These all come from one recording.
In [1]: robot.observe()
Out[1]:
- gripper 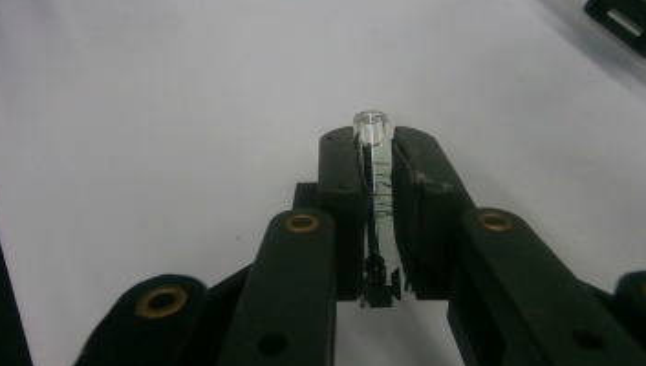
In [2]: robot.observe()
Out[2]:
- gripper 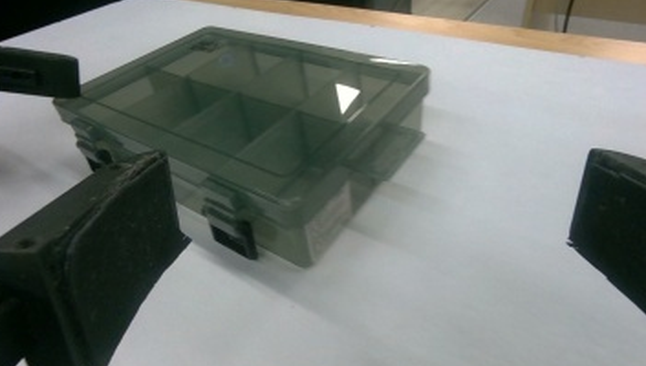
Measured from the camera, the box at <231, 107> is 0.243 metres away.
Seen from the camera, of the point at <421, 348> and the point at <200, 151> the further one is the point at <200, 151>.
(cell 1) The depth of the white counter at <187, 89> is 0.153 metres.
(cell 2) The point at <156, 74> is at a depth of 0.286 metres.
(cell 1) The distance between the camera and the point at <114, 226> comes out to 0.136 metres.
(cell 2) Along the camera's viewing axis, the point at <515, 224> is 0.196 metres out.
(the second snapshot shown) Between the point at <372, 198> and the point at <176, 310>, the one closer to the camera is the point at <176, 310>.
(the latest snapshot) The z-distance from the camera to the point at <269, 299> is 0.181 metres.
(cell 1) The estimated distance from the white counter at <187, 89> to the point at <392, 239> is 0.104 metres.
